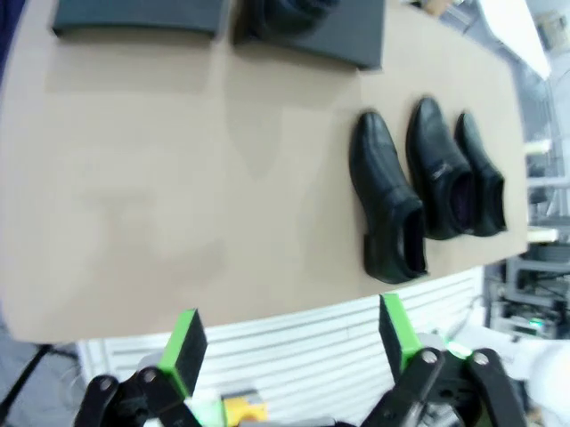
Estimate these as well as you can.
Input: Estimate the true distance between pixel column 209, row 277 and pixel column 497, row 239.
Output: That's roughly 69.2 centimetres.
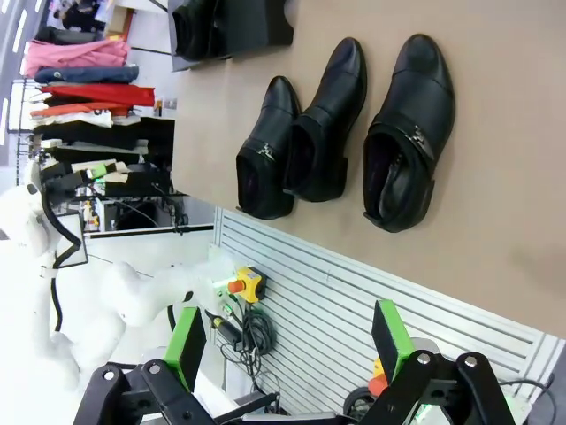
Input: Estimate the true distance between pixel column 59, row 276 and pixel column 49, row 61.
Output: That's roughly 148.9 centimetres.
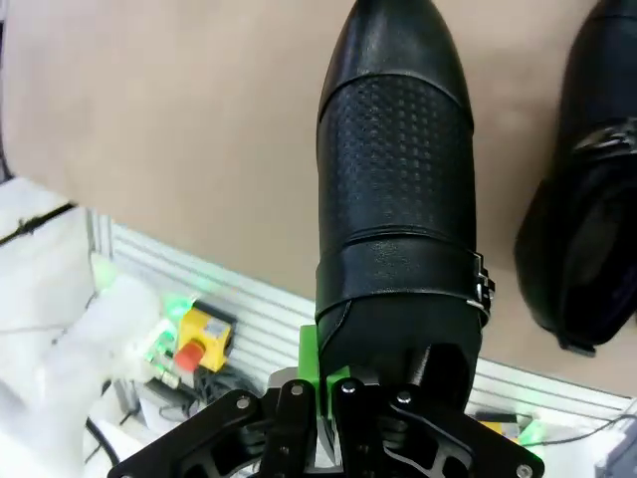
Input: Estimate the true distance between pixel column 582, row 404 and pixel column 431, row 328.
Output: That's roughly 55.3 centimetres.
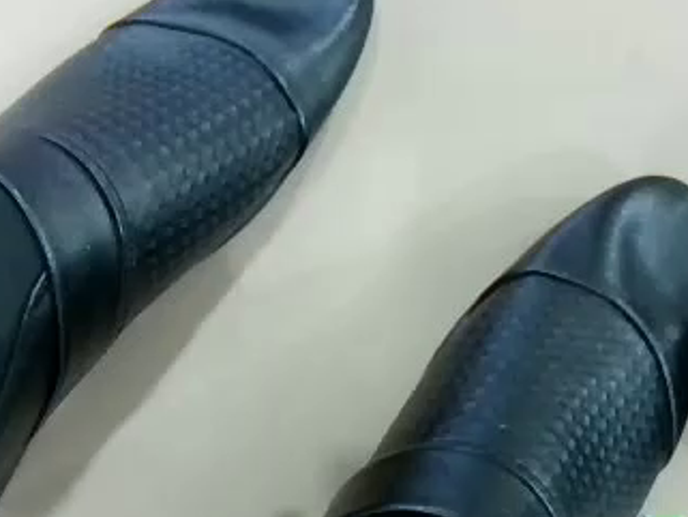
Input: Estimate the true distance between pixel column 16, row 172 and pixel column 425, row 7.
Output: That's roughly 17.5 centimetres.
